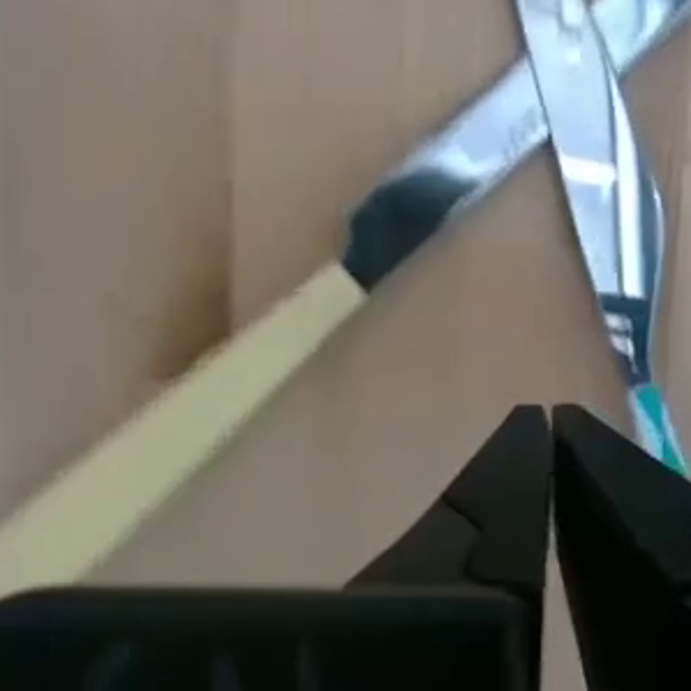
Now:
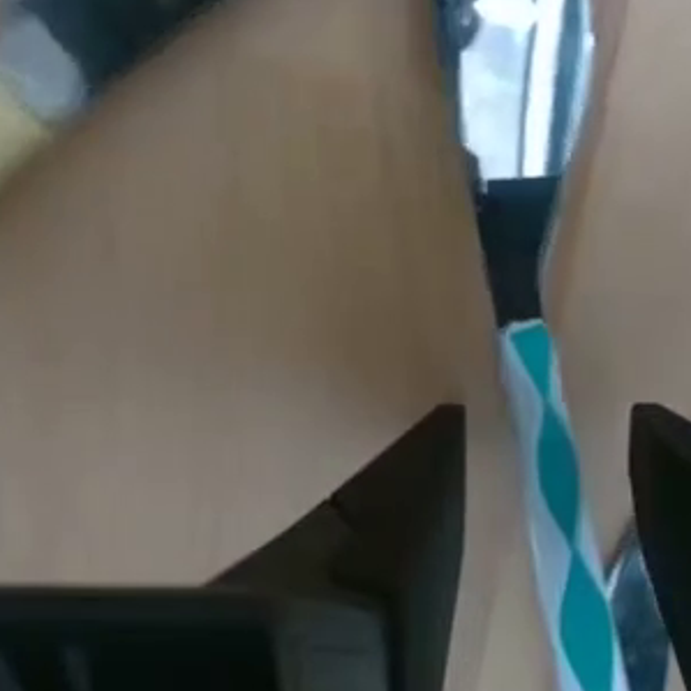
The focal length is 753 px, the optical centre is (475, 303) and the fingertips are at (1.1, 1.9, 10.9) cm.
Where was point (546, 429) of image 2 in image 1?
[665, 454]
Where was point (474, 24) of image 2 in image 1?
[583, 205]
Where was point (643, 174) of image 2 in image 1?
out of view
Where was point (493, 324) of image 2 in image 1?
[625, 396]
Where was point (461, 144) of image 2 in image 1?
[590, 283]
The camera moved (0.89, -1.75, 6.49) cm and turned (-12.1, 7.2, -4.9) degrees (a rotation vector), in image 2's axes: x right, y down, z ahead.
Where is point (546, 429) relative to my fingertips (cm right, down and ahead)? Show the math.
In image 1: (665, 454)
Lens distortion: small
With the camera's turn undone = (665, 454) rotated by (12.1, -7.2, 4.9) degrees = (558, 302)
Disparity in y = 302 - 429 = -127 px
Pixels from centre = 302 - 303 = -1 px
Depth = (focal length · move down - pixels from centre · move ahead) / disparity = (753 · (-1.75) - (-1) · 6.49) / (-127) = (-1317.75 - (-6.49)) / (-127) = -1311.26 / (-127) = 10.3 cm
Right of the camera = (x - centre x) · depth / focal length = (546 - 475) · 10.3 / 753 = 1.0 cm
Down from the camera = (y - centre y) · depth / focal length = (429 - 303) · 10.3 / 753 = 1.7 cm
Offset = (right, down, depth) - fingertips = (1.0, 1.7, 10.3) - (1.1, 1.9, 10.9) = (-0.1, -0.2, -0.6) cm
If I closed now, would that point be between the fingertips? yes
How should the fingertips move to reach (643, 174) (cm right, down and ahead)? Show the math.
In image 1: out of view, so can't triangulate
Estimated depth ≈ 10.7 cm
Right of the camera = (x - centre x) · depth / focal length = (643 - 475) · 10.7 / 753 = 2.4 cm
Down from the camera = (y - centre y) · depth / focal length = (174 - 303) · 10.7 / 753 = -1.8 cm
Offset = (right, down, depth) - fingertips = (2.4, -1.8, 10.7) - (1.1, 1.9, 10.9) = (1.3, -3.7, -0.2) cm
If I closed now, would that point be between the fingertips? no
